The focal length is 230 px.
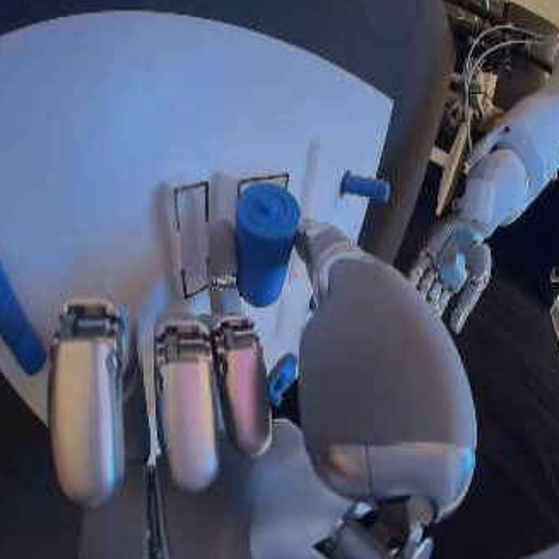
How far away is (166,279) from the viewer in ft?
0.400

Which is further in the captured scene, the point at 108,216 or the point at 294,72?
the point at 294,72

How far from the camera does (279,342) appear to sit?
0.284 metres

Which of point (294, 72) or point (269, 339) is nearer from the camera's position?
point (294, 72)

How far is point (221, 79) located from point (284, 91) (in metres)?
0.047

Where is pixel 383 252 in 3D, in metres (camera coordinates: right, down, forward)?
(0.230, -0.049, 0.483)

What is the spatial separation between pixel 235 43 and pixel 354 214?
0.742 ft

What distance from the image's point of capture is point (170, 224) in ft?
0.361

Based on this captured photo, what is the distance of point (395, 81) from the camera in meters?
0.236

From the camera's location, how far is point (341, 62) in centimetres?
15.4

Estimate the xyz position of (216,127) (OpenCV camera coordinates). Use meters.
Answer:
(-0.032, -0.062, 0.106)

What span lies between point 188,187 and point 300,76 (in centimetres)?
9.3

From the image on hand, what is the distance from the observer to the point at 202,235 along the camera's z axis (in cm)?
12.9

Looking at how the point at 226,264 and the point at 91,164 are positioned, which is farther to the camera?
the point at 226,264

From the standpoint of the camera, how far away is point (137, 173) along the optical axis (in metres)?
0.087

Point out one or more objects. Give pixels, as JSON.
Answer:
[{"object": "blue cylinder", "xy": [264, 236]}]

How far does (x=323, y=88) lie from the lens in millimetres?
150
